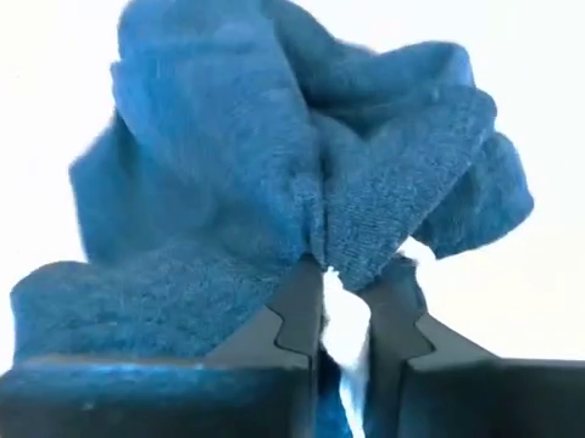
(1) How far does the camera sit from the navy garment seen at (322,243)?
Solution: 10.2 cm
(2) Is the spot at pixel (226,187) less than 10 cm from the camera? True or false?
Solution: False
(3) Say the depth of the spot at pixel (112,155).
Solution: 16.0 cm
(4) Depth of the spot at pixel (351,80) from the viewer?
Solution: 14.9 cm
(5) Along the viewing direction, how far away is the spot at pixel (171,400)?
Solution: 3.5 cm
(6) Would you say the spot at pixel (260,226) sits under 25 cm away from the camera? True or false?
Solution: True
